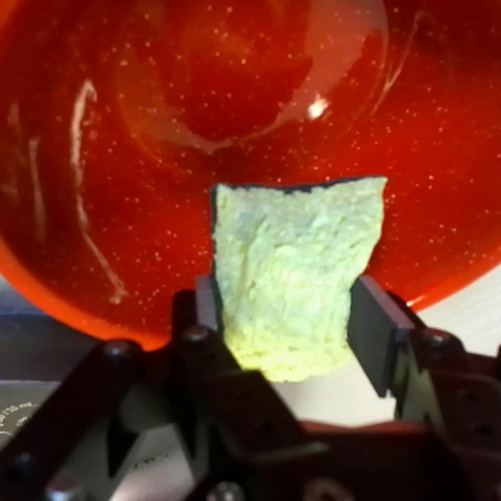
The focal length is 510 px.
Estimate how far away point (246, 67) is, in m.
0.17
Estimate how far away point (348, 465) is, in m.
0.09
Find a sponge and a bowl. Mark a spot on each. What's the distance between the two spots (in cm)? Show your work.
Sponge: pixel (295, 234), depth: about 15.4 cm
Bowl: pixel (131, 101), depth: about 16.8 cm
Difference across the image: about 6.7 cm
Depth difference = 16.8 - 15.4 = 1.4 cm
Straight-line distance = sqrt(difference across the image^2 + depth difference^2) = sqrt(6.7^2 + 1.4^2) = 6.8 cm
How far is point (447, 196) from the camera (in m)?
0.17
